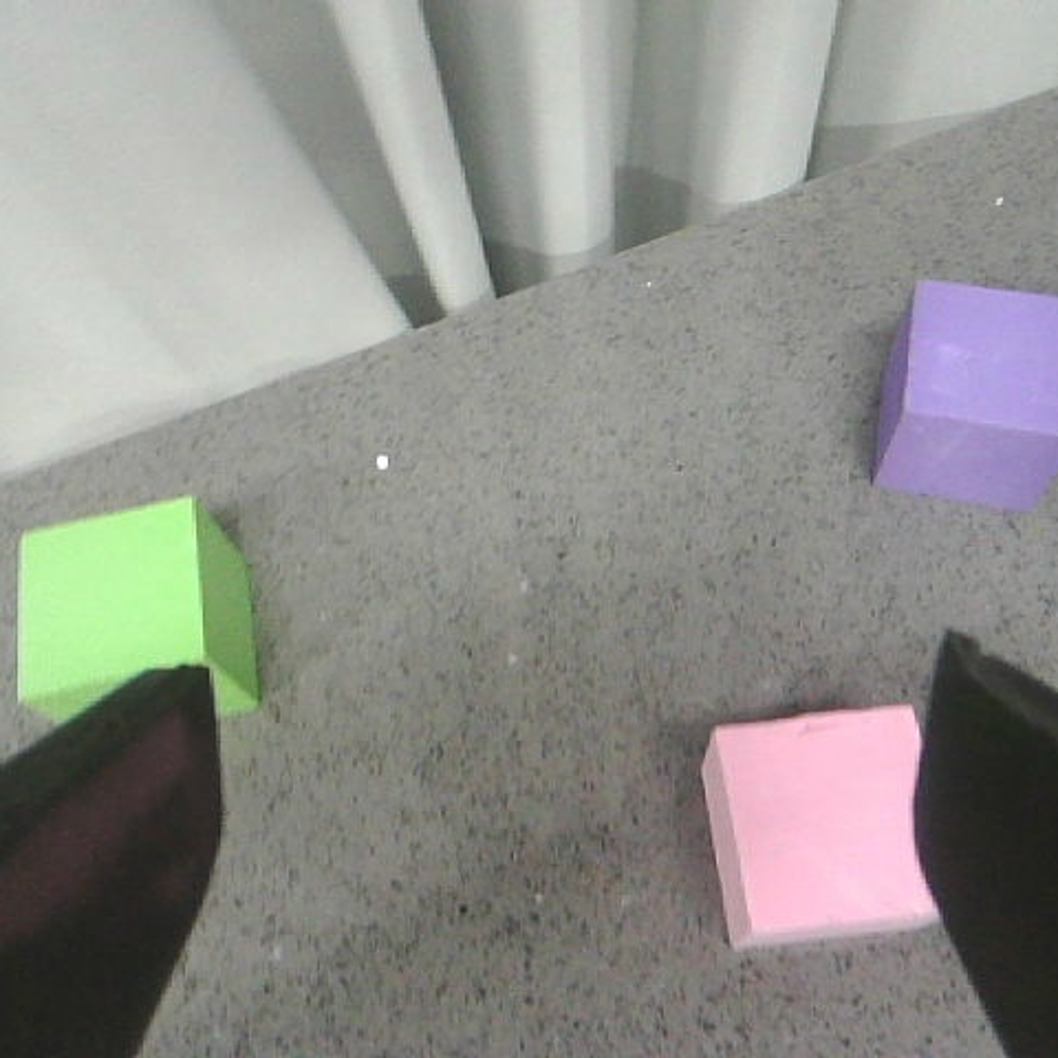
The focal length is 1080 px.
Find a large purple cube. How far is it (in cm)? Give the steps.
Pixel: (981, 402)
Edges: (970, 501), (997, 289)
Span in pixels = √((997 − 970)² + (501 − 289)²) = 214 px
Real span ≈ 8.0 cm
Distance from the camera = focal length × real span ÷ span in pixels = 1080 × 8.0 ÷ 214 = 40.4 cm
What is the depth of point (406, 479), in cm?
44.2
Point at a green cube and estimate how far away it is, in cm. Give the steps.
Pixel: (128, 594)
Edges: (20, 611), (250, 604)
Span in pixels = √((250 − 20)² + (611 − 604)²) = 230 px
Real span ≈ 7.7 cm
Distance from the camera = focal length × real span ÷ span in pixels = 1080 × 7.7 ÷ 230 = 36.2 cm
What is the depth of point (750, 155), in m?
0.483
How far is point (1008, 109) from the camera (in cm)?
51.8
